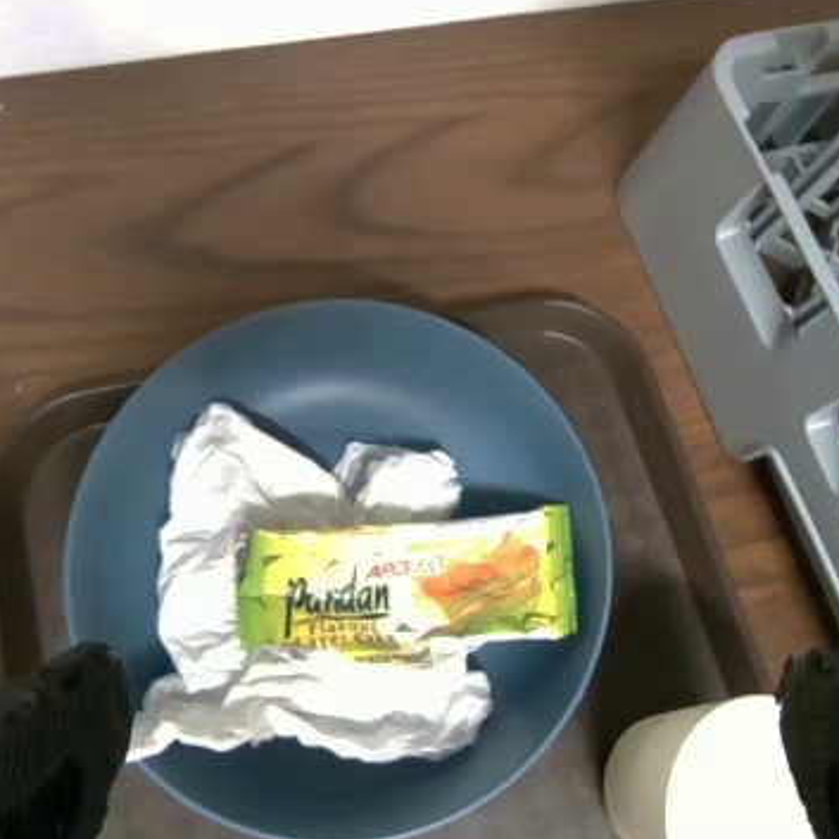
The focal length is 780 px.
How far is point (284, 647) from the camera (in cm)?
28.7
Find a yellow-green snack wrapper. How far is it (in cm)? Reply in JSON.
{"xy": [367, 593], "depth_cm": 30.5}
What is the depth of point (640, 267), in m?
0.412
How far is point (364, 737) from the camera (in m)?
0.286
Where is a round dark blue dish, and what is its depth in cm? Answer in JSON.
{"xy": [350, 369], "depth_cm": 33.5}
